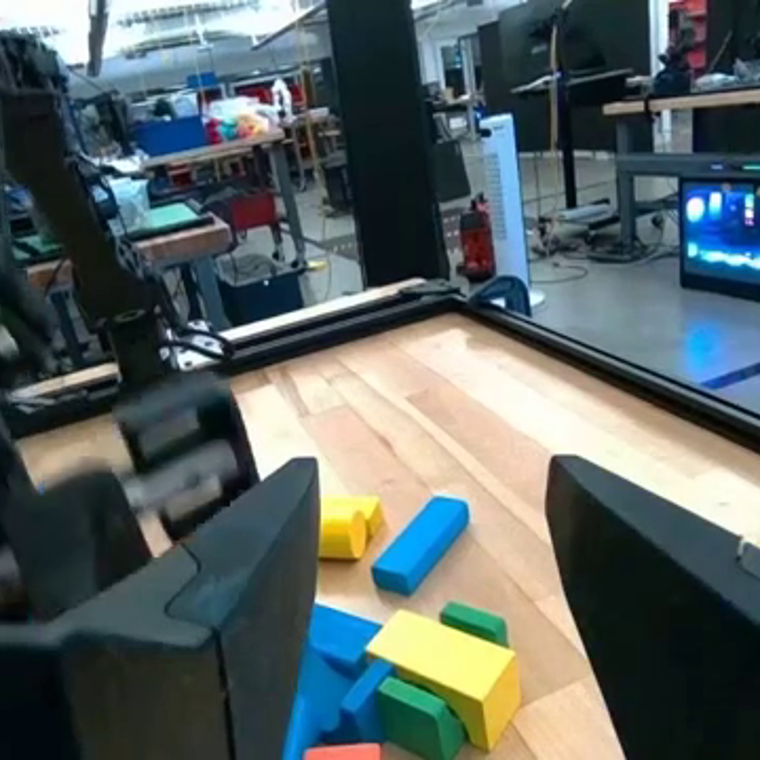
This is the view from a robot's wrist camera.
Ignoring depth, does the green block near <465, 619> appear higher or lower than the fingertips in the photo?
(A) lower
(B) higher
A
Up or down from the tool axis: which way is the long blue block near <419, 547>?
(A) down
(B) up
A
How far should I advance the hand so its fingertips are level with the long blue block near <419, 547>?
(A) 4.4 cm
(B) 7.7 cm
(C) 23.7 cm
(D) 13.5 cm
C
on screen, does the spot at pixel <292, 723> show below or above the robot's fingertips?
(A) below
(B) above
A
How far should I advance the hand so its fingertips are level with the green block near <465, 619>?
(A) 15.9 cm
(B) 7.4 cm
A
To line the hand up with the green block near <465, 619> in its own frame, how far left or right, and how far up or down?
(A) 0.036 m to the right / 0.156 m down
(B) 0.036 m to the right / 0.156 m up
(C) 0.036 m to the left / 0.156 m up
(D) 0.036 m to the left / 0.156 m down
A
